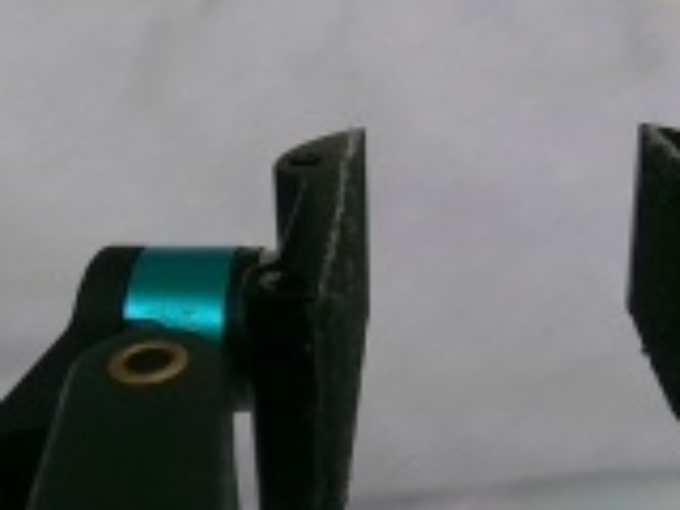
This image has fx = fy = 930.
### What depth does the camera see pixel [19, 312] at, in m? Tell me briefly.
Measured from the camera, pixel [19, 312] is 0.245 meters away.

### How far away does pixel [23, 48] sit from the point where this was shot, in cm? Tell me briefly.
In camera coordinates, pixel [23, 48] has a depth of 29.0 centimeters.

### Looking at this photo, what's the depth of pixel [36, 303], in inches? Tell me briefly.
Along the camera's viewing axis, pixel [36, 303] is 9.7 inches out.

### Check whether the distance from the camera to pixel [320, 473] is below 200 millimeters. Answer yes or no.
Yes.

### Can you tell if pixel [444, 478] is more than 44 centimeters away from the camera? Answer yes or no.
No.

